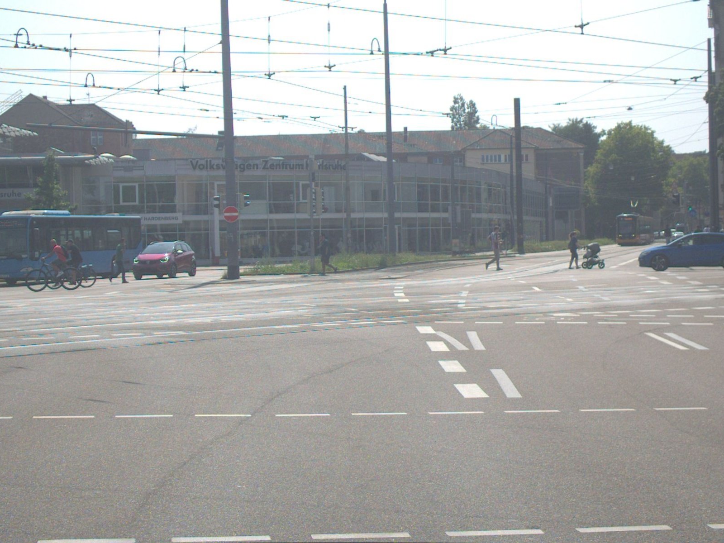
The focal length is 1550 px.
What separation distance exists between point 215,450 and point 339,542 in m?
3.78

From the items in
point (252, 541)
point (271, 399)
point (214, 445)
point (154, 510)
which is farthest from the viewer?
point (271, 399)

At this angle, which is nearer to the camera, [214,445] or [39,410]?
[214,445]

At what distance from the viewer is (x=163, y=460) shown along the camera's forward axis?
10.9 meters

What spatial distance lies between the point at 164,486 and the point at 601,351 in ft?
40.5

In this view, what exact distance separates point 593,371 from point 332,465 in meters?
8.16

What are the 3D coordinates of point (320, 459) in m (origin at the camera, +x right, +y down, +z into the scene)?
(-0.29, 1.33, 11.03)

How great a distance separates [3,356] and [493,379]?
694 centimetres

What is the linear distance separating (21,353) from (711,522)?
13875mm

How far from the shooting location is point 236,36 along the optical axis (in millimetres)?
57953

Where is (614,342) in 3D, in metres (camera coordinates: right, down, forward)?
(3.67, 1.03, 22.64)

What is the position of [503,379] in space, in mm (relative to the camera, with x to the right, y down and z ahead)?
(1583, 1201, 17399)

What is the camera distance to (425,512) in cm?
884

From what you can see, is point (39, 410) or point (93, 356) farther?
point (93, 356)

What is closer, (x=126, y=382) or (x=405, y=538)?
(x=405, y=538)

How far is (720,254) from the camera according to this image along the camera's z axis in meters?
57.1

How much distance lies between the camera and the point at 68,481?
9830 millimetres

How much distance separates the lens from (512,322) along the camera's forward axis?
26.5 meters

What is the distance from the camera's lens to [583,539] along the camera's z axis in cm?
810

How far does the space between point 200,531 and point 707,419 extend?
664 centimetres

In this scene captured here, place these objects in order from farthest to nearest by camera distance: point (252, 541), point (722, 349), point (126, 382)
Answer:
point (722, 349), point (126, 382), point (252, 541)

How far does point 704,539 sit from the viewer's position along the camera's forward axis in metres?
8.04

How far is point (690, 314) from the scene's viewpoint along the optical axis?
28247 mm
